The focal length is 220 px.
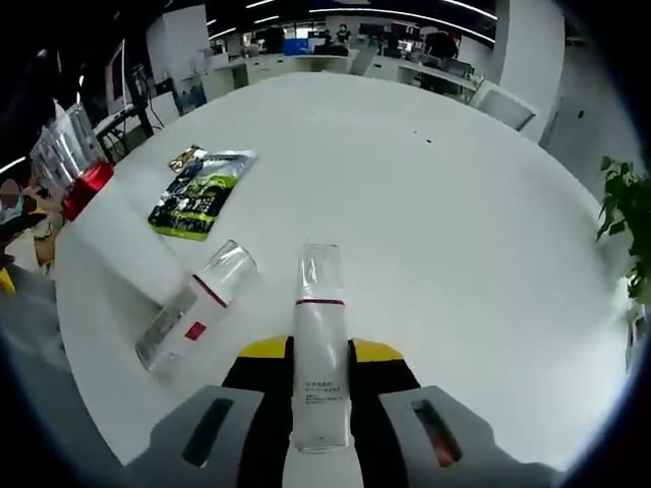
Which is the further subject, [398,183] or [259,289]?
[398,183]

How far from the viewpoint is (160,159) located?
0.322 metres

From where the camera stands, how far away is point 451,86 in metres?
1.857

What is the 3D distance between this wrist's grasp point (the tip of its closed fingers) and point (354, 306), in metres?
0.028

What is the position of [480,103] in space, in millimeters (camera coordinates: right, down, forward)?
(671, -602, 571)

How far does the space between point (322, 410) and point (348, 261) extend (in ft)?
0.379

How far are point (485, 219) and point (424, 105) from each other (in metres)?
0.440

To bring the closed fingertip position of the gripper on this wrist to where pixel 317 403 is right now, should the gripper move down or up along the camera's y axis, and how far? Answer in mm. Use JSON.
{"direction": "down", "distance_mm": 18}

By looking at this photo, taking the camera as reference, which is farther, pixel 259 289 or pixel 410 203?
pixel 410 203

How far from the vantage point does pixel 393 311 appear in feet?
0.480

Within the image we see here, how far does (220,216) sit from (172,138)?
38.8cm

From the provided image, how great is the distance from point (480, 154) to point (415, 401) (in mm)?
424

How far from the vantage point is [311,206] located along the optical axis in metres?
0.211

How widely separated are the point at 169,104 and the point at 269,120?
75.26 inches

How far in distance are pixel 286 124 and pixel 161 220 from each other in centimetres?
26.5

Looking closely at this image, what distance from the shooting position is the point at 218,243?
18.7 centimetres

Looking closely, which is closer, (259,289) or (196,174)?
(259,289)

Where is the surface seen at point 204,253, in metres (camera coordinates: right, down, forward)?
(-0.110, 0.008, 0.181)

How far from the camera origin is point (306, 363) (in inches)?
3.57

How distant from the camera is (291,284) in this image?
0.532 ft

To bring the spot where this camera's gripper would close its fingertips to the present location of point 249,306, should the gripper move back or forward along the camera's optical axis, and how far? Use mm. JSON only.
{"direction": "forward", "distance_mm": 24}

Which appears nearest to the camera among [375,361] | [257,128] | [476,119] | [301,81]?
[375,361]

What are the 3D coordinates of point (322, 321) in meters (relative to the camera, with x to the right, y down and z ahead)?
(0.000, 0.039, 0.106)

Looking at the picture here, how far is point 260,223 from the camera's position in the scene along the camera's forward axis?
0.200 m

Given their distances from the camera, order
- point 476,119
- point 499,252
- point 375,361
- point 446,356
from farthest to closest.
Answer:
point 476,119 → point 499,252 → point 446,356 → point 375,361

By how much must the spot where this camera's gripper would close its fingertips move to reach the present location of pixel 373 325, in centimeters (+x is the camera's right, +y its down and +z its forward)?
(2.5, 0.2, 1.3)

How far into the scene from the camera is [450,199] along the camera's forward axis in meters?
0.216
